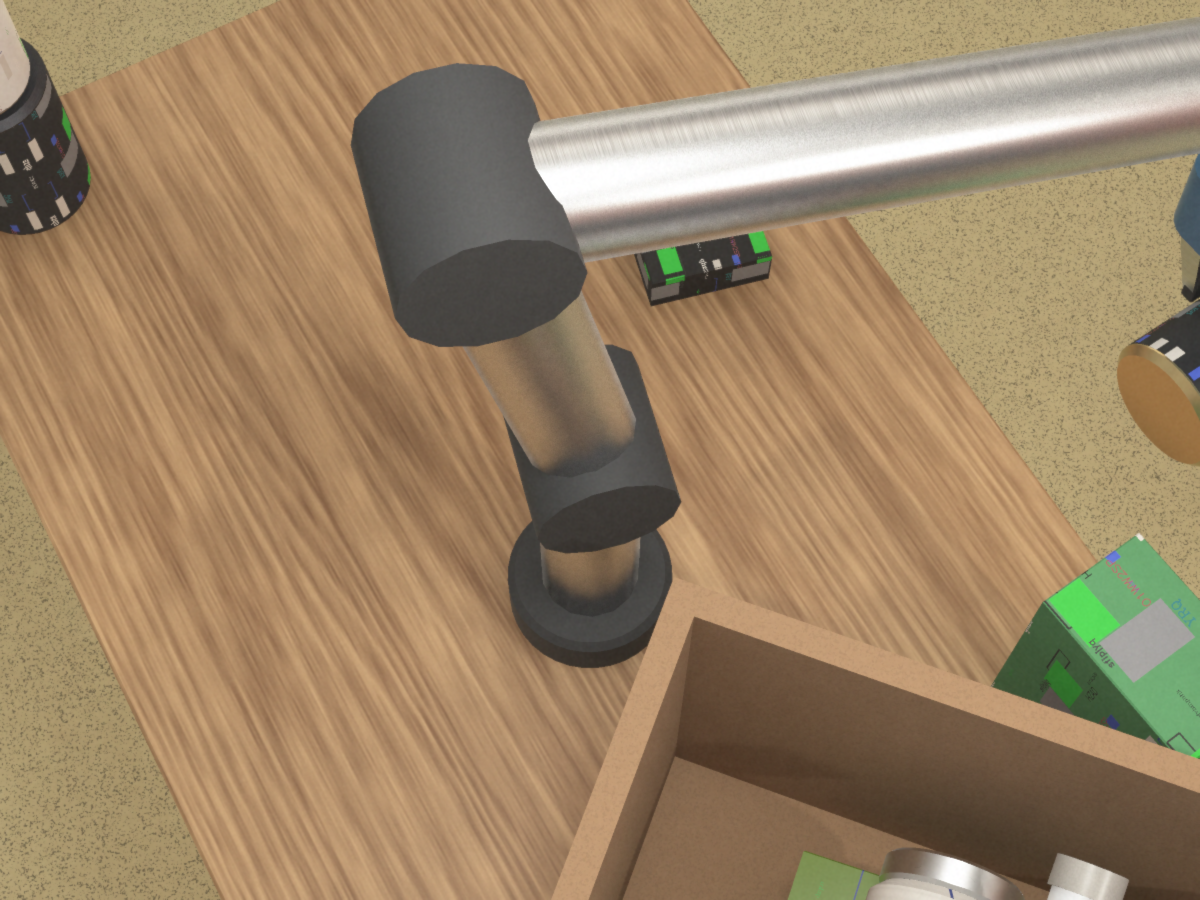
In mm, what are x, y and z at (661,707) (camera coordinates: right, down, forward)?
(26, 109, 784)

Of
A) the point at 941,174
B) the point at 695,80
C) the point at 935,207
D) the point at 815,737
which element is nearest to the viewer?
the point at 941,174

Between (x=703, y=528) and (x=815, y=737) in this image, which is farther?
(x=703, y=528)

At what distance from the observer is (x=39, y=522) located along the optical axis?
1743 mm

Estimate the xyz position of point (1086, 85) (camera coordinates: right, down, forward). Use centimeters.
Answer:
(17.9, -13.4, 68.3)

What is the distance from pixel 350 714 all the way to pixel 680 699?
0.694 ft

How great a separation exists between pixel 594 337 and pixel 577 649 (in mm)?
283

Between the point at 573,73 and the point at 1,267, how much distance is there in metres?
0.373

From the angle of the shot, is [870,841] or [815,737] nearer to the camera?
[815,737]

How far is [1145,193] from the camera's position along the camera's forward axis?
1.900 m

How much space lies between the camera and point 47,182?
1092 mm

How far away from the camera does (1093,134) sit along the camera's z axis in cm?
68.7

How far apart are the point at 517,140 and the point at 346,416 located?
469 mm

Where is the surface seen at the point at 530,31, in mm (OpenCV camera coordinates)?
(-45, -270, 1197)

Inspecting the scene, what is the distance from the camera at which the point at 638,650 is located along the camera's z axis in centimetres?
100.9

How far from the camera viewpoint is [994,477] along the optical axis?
1.063 m

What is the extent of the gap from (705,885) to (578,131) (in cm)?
46.6

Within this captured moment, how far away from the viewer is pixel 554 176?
63.5 centimetres

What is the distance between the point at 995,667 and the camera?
1.014 meters

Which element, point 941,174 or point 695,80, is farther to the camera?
point 695,80

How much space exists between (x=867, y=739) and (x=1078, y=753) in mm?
111

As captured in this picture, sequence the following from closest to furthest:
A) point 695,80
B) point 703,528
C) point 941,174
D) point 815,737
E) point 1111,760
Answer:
1. point 941,174
2. point 1111,760
3. point 815,737
4. point 703,528
5. point 695,80

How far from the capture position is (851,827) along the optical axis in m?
0.974
